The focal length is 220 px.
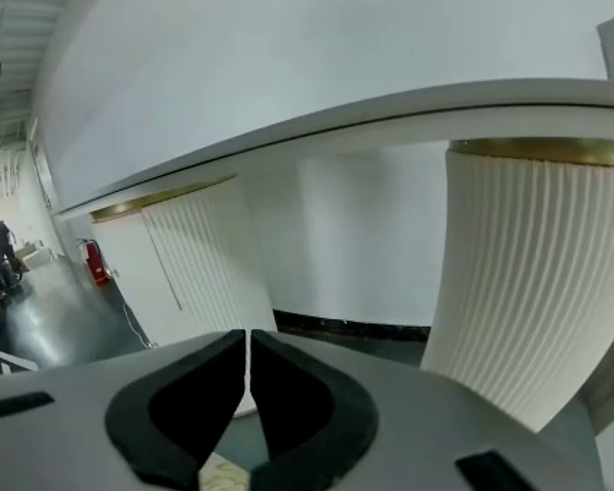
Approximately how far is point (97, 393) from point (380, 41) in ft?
2.486

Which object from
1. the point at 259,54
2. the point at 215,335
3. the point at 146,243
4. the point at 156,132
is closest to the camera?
the point at 215,335

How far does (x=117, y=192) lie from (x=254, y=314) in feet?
1.471

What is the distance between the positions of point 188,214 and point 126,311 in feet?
4.366

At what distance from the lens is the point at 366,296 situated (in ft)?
2.603

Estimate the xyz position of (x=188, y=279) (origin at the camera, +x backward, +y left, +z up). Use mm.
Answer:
(-386, 229, -72)

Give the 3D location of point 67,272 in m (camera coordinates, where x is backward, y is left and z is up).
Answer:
(-1.816, 3.131, -0.476)

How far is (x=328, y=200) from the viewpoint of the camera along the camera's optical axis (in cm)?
68.0

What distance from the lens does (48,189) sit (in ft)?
5.095

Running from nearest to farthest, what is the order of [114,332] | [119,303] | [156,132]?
[156,132], [114,332], [119,303]

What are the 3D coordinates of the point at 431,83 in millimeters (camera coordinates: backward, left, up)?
(-466, -346, 399)

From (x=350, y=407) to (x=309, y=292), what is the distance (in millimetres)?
813

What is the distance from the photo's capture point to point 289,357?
0.084 metres

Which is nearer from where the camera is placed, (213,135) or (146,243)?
(146,243)

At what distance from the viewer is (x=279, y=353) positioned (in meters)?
0.087

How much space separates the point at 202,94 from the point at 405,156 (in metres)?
0.714

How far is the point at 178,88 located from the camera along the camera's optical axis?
62.9 centimetres

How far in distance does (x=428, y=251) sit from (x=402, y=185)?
218mm

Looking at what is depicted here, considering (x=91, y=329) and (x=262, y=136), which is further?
(x=91, y=329)

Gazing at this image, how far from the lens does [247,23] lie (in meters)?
0.478

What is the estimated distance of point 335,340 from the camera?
0.890 meters

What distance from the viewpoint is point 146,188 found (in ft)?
0.613

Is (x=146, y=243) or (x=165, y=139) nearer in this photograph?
(x=146, y=243)
